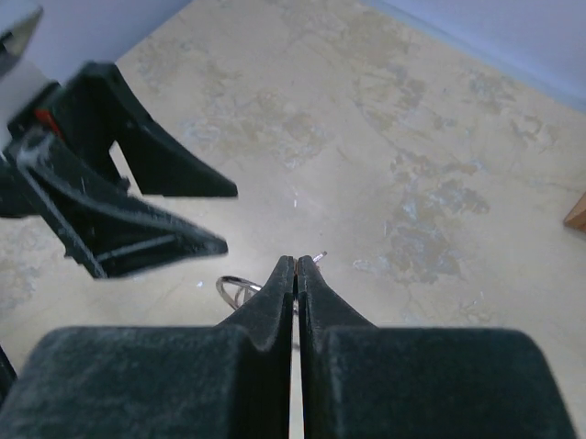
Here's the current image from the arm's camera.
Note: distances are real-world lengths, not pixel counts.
The distance of the point at <460, 19> from the point at <73, 274> is about 642 millimeters.
Along the camera's viewing axis, the point at <460, 19> is 518 millimeters out.
The segment joining the point at <453, 127> and the point at <402, 143> has a length of 69 millimeters.
